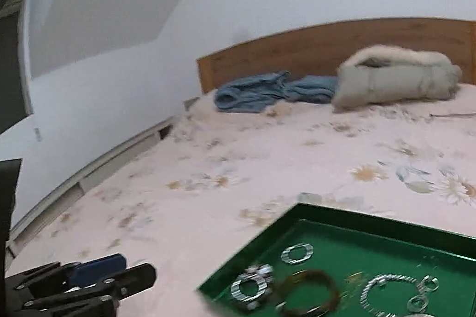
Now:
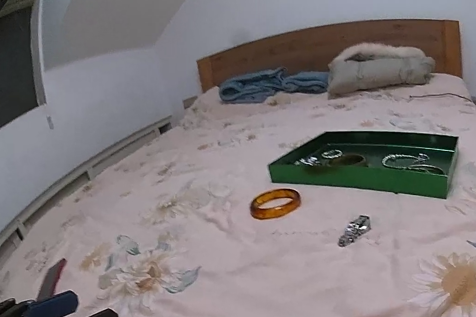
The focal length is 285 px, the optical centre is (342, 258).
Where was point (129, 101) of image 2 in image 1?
[124, 105]
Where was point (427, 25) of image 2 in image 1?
[454, 25]
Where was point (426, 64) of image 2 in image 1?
[452, 74]
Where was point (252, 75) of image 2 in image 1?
[251, 80]
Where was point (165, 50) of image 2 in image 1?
[164, 48]
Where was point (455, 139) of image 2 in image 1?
out of view
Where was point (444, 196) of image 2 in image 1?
out of view
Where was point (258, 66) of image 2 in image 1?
[261, 67]
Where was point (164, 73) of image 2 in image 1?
[163, 72]
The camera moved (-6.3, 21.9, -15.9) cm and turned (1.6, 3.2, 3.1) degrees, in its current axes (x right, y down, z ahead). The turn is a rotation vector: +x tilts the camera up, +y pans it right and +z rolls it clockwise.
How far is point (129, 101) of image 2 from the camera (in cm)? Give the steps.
In image 1: (124, 105)
Lens distortion: too large to triangulate
Depth by eye ≈ 145.6 cm
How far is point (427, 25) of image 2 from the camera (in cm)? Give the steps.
In image 1: (454, 25)
Lens distortion: too large to triangulate
Depth by eye ≈ 127.8 cm
